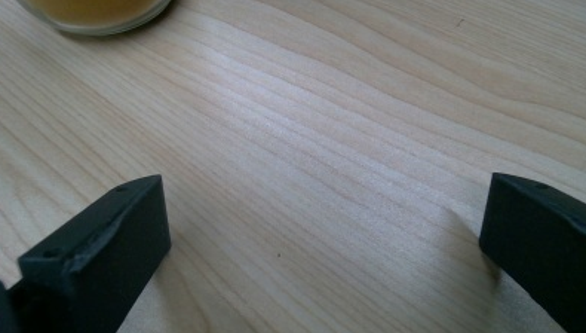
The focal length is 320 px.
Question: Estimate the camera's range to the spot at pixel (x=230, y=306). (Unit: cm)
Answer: 12.1 cm

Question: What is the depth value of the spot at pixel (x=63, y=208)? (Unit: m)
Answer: 0.141 m

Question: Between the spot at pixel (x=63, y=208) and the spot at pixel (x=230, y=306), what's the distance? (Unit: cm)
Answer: 8.7 cm

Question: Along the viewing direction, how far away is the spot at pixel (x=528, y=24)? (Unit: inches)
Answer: 6.5 in

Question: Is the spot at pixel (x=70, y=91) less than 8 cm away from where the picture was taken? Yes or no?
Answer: No

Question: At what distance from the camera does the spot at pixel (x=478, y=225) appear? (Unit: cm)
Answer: 12.7 cm

